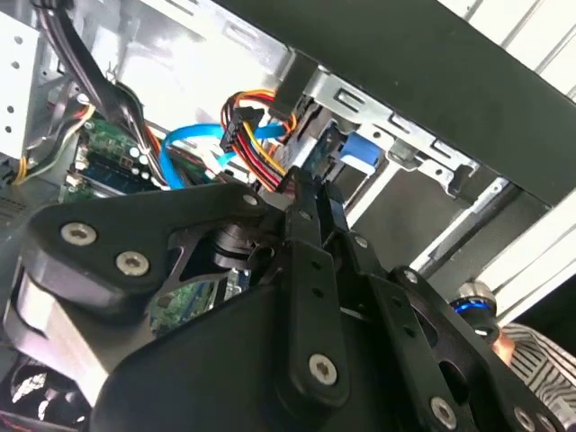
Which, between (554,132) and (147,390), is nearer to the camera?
(147,390)

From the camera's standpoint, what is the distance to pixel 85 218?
7.4 centimetres

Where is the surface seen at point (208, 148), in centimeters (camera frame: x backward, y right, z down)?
(-27.5, -6.0, -5.1)

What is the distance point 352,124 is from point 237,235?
0.266 feet

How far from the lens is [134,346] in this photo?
0.214ft

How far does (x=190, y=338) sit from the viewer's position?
0.213 feet

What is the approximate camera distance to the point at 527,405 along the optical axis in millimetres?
82

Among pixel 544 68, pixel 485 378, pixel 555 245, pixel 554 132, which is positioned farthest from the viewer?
pixel 555 245

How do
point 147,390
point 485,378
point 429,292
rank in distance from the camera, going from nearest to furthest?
point 147,390, point 485,378, point 429,292

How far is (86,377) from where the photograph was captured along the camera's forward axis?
0.062 meters

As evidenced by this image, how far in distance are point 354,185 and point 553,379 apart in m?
0.649

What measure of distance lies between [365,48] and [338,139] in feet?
0.157

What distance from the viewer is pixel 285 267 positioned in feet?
0.291

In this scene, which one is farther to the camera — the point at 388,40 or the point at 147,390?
the point at 388,40

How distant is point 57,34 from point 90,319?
15.5cm

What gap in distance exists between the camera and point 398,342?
0.257 ft

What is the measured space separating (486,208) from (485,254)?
24 millimetres

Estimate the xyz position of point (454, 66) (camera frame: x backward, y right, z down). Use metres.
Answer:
(-0.125, 0.059, -0.052)

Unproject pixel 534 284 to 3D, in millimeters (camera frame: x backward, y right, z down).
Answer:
(-420, 295, 84)

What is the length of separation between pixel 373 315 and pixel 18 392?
38.5 centimetres

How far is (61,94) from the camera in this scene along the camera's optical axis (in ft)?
0.734

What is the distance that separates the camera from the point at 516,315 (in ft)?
1.472
